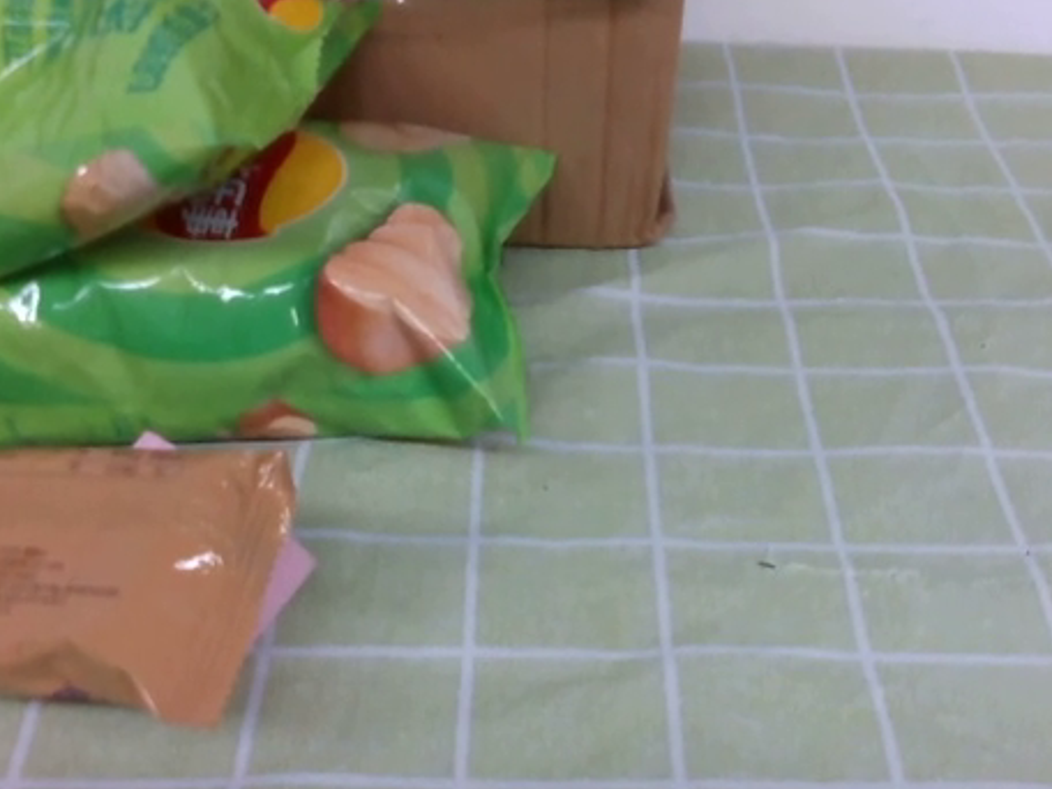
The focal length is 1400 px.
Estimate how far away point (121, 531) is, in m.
0.29
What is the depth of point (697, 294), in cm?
46.0
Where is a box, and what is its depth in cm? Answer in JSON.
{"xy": [564, 68], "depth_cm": 42.6}
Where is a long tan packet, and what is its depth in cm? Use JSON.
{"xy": [98, 575], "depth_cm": 28.6}
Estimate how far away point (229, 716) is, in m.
0.32
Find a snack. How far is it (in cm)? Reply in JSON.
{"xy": [31, 100], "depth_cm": 33.0}
